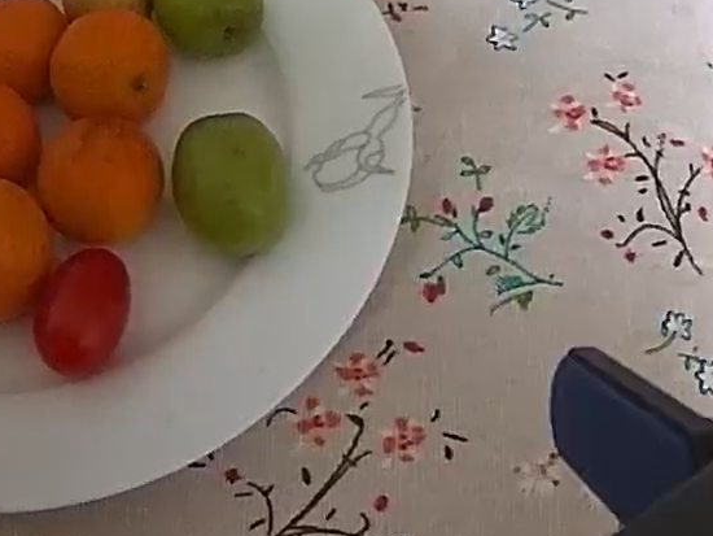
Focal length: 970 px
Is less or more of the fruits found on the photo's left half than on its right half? more
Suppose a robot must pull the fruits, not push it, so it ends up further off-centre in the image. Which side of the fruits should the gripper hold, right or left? left
